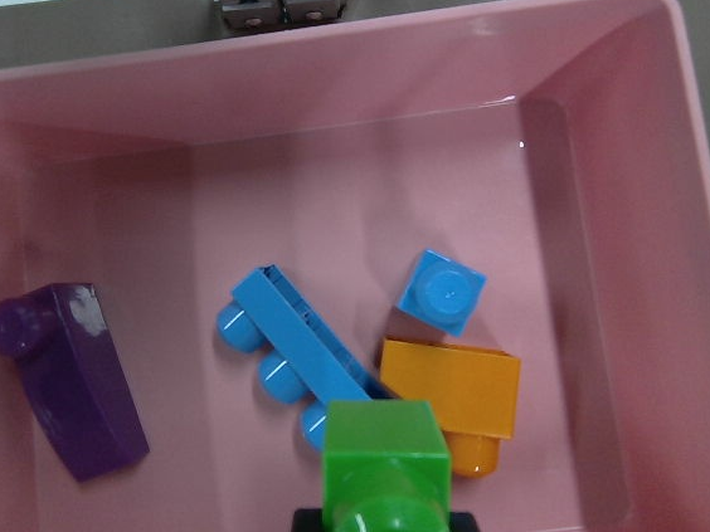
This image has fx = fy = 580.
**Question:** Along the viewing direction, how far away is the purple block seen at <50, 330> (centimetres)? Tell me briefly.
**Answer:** From the lens, the purple block seen at <50, 330> is about 26.8cm away.

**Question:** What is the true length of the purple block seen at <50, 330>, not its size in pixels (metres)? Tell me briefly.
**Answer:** Taking its longest dimension, the purple block seen at <50, 330> measures about 0.095m.

